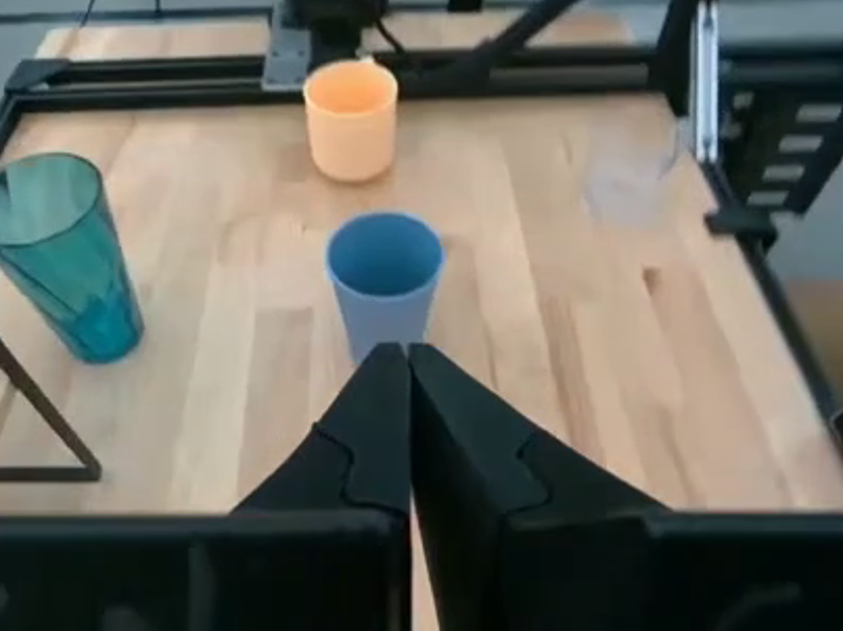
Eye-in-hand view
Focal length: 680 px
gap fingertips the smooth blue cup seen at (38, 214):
17.1 inches
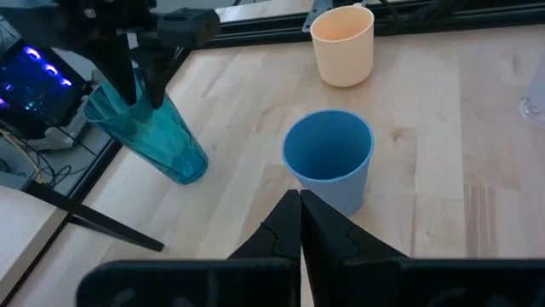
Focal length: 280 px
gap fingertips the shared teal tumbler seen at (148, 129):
10.3 inches
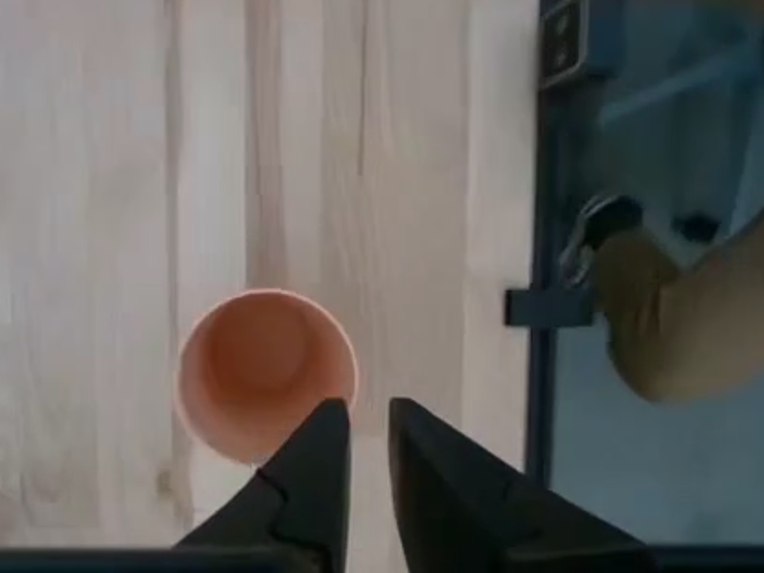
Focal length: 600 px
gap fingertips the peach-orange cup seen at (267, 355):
10.4 inches
